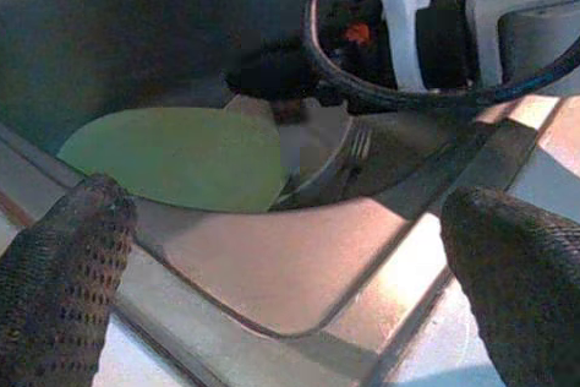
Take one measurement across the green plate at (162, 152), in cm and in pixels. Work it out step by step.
Actual span: about 20.8 cm
Opposite edges: (68, 139), (283, 170)
Apparent span = sqrt((283 - 68)^2 + (170 - 139)^2) = 217 px
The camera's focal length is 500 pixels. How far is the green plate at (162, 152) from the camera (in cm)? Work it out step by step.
Depth = focal length * actual span / apparent span = 500 * 20.8 / 217 = 47.9 cm
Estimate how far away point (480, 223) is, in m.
0.088
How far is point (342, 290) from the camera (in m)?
0.158
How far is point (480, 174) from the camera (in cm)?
21.0
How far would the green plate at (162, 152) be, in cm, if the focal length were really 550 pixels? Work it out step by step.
Depth = focal length * actual span / apparent span = 550 * 20.8 / 217 = 52.7 cm
